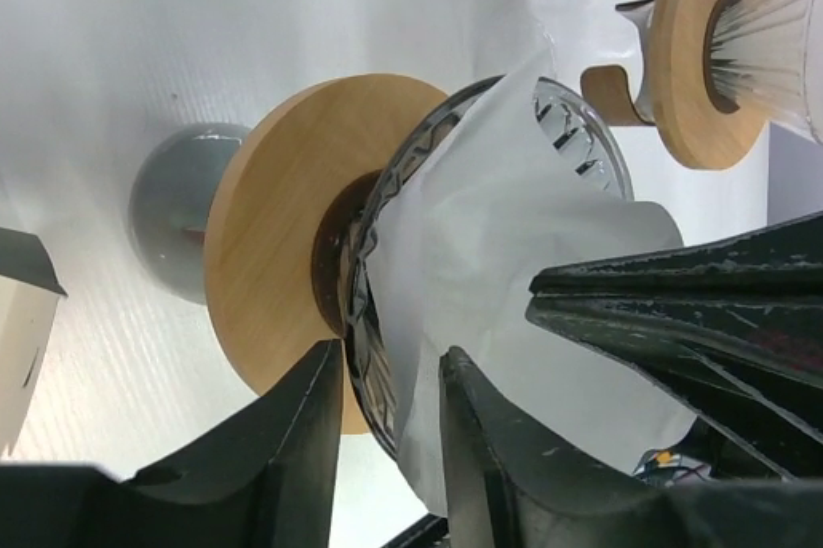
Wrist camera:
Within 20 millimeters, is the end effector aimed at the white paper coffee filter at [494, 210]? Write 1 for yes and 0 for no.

0

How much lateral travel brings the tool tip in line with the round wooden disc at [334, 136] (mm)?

left 16

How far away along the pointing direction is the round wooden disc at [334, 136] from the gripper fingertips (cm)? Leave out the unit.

6.9

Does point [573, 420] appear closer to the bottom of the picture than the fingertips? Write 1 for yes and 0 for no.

1

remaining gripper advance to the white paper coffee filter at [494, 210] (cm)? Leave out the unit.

2.9

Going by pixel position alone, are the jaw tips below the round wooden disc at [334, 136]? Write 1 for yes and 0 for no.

1

